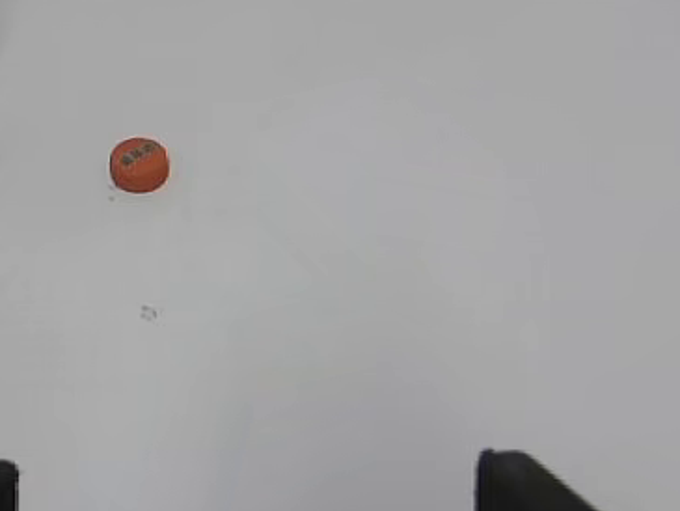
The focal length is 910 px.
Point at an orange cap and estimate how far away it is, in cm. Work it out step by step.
Location: (138, 166)
Edge pixels: (110, 165), (168, 165)
Apparent size = 168 − 110 = 58 px
Physical size ≈ 2.8 cm
Distance from the camera = focal length × physical size / apparent size = 910 × 2.8 / 58 = 43.9 cm
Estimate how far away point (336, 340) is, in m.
0.41
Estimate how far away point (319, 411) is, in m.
0.39
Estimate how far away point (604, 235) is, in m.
0.46
